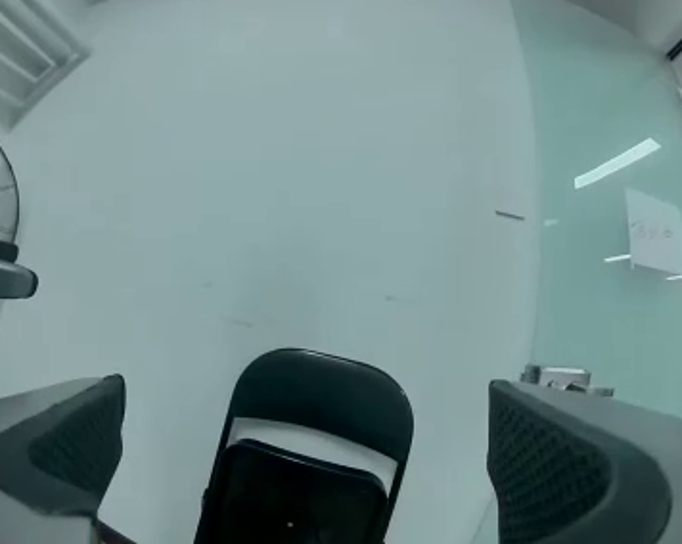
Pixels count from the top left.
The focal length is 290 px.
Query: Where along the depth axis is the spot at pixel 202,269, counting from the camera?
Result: 76.8 centimeters.
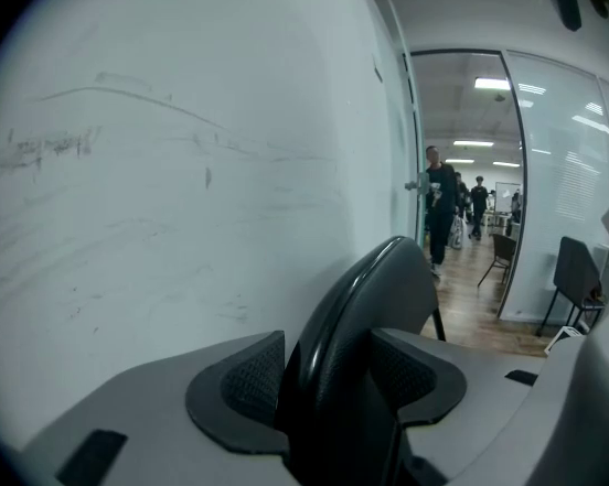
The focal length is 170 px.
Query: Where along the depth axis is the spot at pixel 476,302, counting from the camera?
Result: 113.8 centimeters.
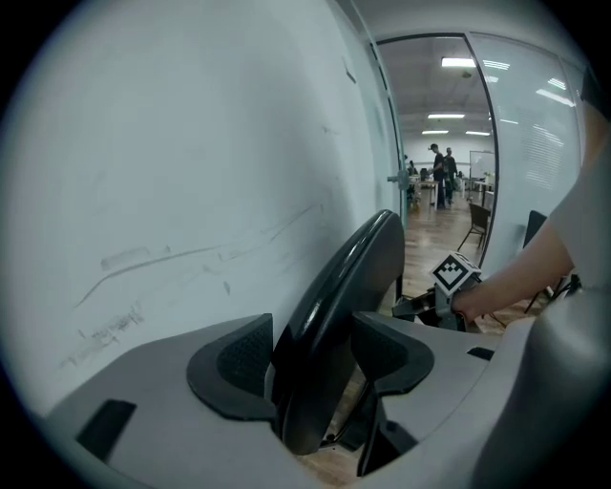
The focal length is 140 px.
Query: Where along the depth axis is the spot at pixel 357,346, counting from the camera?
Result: 7.8 centimeters.
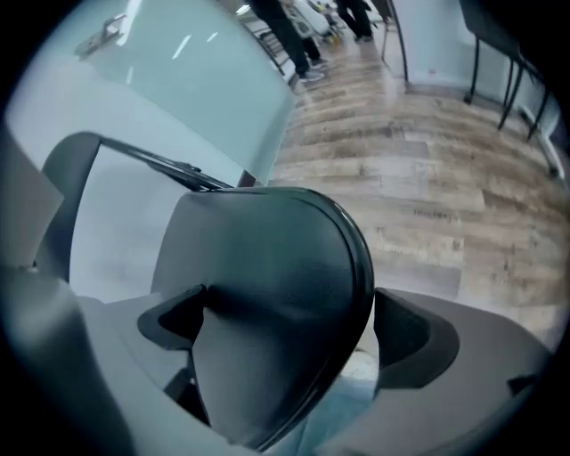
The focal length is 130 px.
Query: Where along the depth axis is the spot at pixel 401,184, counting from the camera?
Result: 38.3 centimeters.
